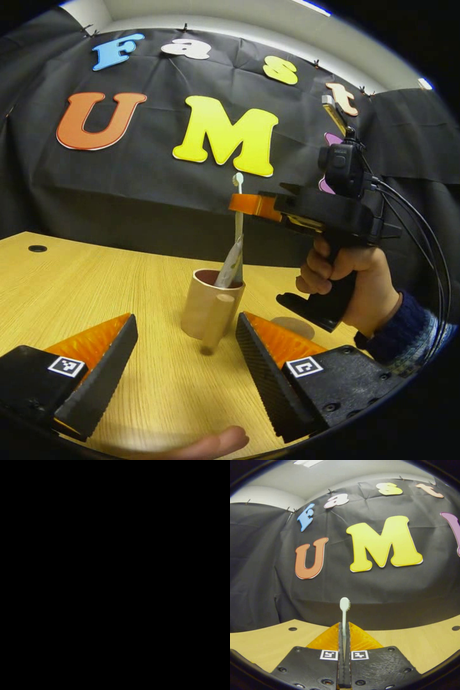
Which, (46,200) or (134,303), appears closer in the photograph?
(134,303)

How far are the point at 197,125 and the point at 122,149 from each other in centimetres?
23.3

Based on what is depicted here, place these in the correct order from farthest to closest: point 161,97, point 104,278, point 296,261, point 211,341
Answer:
point 296,261
point 161,97
point 104,278
point 211,341

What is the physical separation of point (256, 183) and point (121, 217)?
41.6cm

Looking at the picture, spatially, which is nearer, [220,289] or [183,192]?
[220,289]

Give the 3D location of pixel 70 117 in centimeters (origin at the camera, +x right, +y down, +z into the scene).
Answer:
(-45.1, -39.7, 37.6)

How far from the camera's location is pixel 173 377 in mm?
138

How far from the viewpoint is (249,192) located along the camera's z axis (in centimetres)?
61.9

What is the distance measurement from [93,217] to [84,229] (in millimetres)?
50

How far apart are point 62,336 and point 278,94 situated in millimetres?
966

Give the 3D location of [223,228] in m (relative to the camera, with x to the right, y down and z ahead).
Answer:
(-0.018, -0.005, 0.616)

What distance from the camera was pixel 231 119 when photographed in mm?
567

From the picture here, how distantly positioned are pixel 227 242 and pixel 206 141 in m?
0.354

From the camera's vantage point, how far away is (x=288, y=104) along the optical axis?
0.643 metres

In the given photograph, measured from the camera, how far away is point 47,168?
371 millimetres

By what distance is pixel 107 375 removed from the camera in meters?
0.062

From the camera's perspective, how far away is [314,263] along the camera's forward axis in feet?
0.578

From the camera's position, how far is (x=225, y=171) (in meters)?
0.586

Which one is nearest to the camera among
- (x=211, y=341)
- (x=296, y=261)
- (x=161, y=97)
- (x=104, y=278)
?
(x=211, y=341)

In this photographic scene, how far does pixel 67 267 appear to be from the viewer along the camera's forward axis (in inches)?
11.06

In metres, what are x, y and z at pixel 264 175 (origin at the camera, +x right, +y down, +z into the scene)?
(0.115, -0.197, 0.632)

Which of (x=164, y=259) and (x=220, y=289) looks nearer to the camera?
(x=220, y=289)

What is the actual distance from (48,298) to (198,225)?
448 mm
